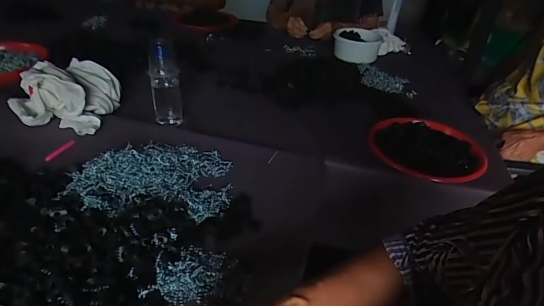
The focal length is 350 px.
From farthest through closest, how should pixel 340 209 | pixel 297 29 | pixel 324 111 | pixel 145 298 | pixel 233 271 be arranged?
pixel 297 29 > pixel 324 111 > pixel 340 209 > pixel 233 271 > pixel 145 298

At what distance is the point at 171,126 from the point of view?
2.556ft

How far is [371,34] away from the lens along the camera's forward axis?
1244 millimetres

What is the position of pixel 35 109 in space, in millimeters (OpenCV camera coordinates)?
(-487, -89, 725)

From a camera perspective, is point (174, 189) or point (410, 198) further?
point (410, 198)

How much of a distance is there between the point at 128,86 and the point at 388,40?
884 millimetres

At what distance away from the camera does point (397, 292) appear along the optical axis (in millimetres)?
388

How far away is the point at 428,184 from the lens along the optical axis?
660 mm

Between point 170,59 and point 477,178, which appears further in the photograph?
point 170,59

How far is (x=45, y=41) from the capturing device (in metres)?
1.158

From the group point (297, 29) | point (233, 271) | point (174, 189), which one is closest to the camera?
point (233, 271)

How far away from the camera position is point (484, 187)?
2.197ft

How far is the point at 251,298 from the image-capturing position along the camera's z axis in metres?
0.454

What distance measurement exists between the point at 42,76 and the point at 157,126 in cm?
23.8

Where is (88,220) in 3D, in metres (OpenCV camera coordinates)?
(-0.256, 0.093, 0.489)

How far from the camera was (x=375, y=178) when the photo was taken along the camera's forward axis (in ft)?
2.231

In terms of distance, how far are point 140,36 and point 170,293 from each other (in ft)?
3.485

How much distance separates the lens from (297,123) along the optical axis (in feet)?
2.923

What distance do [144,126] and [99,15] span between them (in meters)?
0.879

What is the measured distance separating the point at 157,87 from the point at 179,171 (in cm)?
23.1

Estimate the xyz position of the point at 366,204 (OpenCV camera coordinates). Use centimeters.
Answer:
(17.9, 9.6, 66.3)

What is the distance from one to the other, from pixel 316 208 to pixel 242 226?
178 mm

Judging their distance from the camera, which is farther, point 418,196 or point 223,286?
point 418,196
